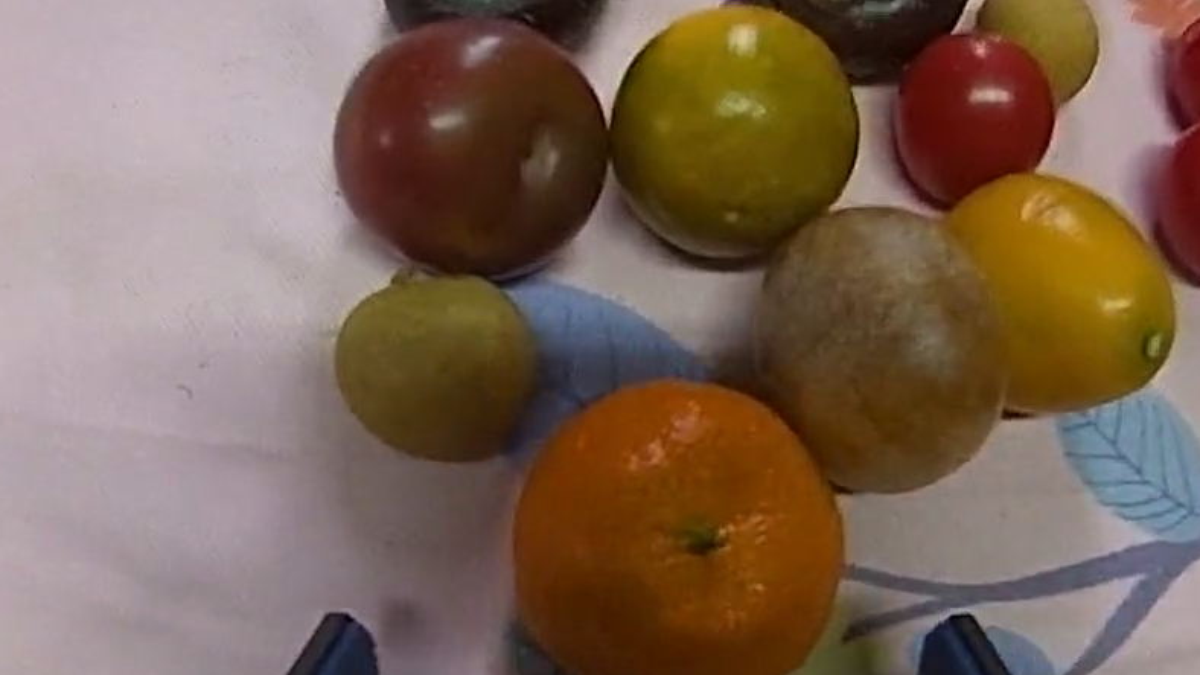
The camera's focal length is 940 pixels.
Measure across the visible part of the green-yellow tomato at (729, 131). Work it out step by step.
Real span ≈ 3.9 cm
Endpoints: (631, 213), (829, 50)
Span in the image = √((829 − 631)² + (213 − 50)²) = 256 px
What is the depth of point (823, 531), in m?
0.120
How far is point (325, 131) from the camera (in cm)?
15.3
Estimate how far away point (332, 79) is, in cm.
15.6
